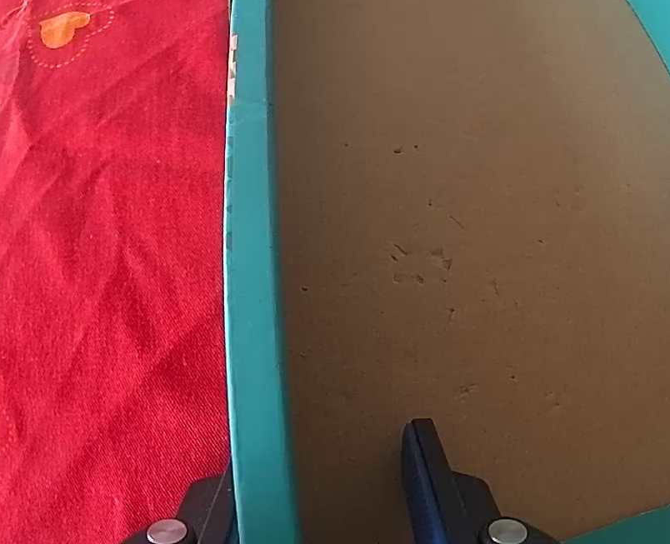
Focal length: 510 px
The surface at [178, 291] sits 15.9 centimeters from the camera.
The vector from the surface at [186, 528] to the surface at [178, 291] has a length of 9.7 centimeters.
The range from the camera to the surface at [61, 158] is 18.0 centimeters.
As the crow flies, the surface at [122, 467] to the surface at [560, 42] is 23.9 centimeters.
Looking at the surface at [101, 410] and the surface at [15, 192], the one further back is the surface at [15, 192].
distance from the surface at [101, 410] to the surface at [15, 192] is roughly 10.0 centimeters
